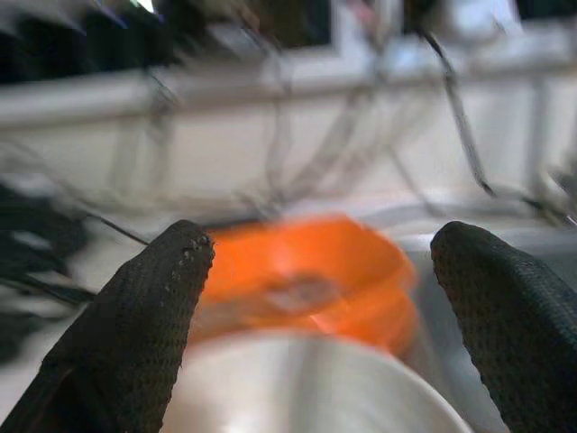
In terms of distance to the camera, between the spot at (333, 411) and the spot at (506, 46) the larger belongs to the spot at (506, 46).
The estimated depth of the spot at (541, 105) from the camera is 464mm.
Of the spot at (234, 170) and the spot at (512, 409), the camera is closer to the spot at (512, 409).
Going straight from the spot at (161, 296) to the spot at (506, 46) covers 493mm.
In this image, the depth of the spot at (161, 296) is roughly 70mm.
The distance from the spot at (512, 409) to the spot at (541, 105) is 517mm.
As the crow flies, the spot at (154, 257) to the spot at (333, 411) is 156mm.
